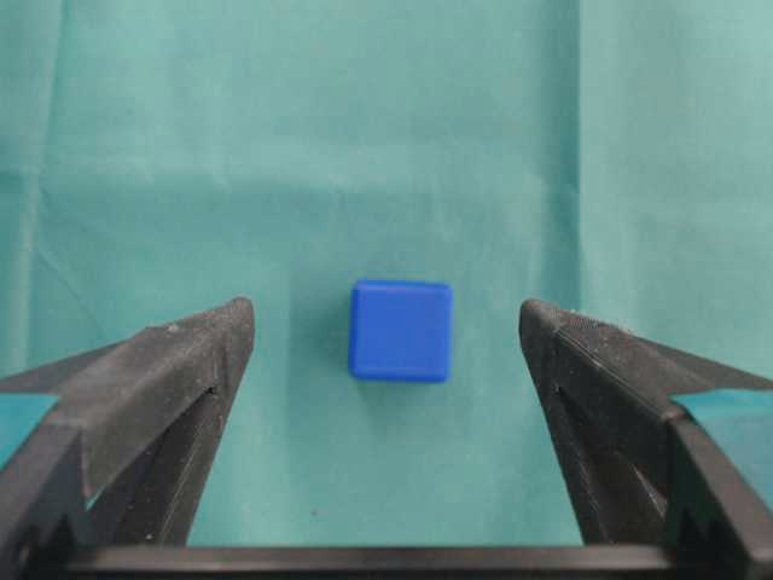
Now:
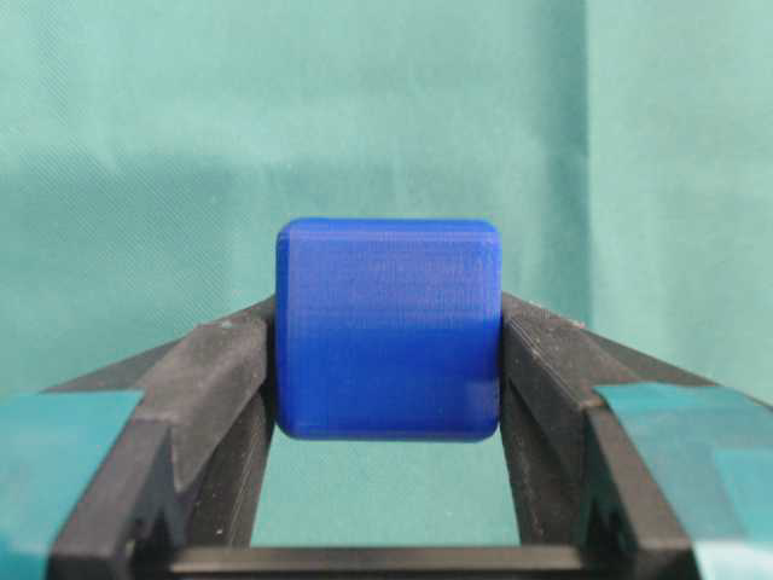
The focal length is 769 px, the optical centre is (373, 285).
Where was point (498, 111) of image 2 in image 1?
[513, 156]
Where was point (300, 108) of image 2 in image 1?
[364, 148]
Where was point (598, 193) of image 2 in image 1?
[587, 219]
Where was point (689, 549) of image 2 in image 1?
on the gripper
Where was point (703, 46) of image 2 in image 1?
[669, 112]
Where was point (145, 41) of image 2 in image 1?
[251, 96]
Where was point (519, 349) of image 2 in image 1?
on the gripper
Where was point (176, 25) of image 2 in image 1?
[275, 85]
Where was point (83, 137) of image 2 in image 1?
[203, 165]
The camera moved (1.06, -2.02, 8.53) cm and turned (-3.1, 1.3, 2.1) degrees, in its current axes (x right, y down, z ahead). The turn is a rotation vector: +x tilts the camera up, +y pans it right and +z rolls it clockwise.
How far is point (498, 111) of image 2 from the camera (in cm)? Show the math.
In image 1: (513, 156)
Lens distortion: small
Corrected for the turn = (513, 156) rotated by (3.1, -1.3, -2.1) degrees = (491, 109)
Disparity in x = 491 - 498 = -7 px, too small to triangulate
Depth by eye ~ 26.2 cm
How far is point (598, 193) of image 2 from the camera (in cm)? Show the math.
In image 1: (587, 219)
Lens distortion: small
Corrected for the turn = (587, 219) rotated by (3.1, -1.3, -2.1) degrees = (566, 170)
Disparity in x = 566 - 598 = -32 px
Pixels from centre = 566 - 373 = 193 px
Depth = (focal length * move right - pixels from centre * move ahead) / disparity = (769 * 1.06 - 193 * 8.53) / (-32) = (815.14 - 1646.29) / (-32) = -831.15 / (-32) = 26.0 cm
